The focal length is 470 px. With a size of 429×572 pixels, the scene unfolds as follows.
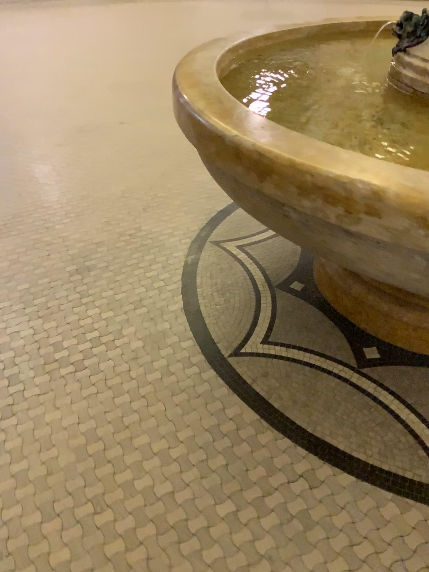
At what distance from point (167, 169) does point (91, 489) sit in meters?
1.93

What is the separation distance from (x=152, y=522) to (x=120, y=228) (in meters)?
1.40

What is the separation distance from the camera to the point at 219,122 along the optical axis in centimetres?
110

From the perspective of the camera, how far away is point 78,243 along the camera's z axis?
2.12 meters

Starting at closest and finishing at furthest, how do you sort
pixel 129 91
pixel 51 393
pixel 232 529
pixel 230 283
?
pixel 232 529 < pixel 51 393 < pixel 230 283 < pixel 129 91

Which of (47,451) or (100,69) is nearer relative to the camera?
(47,451)

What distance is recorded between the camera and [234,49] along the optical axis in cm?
177

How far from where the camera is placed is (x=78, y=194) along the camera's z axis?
2494 mm

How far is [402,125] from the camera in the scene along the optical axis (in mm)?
1403

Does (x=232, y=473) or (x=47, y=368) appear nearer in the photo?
(x=232, y=473)

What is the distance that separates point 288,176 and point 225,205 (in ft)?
4.93

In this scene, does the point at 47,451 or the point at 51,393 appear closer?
the point at 47,451

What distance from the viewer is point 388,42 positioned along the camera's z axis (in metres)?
2.02

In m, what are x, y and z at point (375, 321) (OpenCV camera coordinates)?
(0.56, 0.15, 1.65)

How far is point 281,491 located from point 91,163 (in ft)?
7.26

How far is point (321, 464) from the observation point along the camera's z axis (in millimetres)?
1271

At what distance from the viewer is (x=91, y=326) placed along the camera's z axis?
169 cm

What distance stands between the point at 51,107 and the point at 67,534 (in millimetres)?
3296

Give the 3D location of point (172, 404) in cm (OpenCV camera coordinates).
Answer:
(-13, 38, 143)

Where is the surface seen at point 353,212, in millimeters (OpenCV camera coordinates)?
(252, -122, 854)

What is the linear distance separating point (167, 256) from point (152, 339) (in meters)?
0.50

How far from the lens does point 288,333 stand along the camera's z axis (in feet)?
5.49

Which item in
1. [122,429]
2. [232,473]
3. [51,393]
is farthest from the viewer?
[51,393]
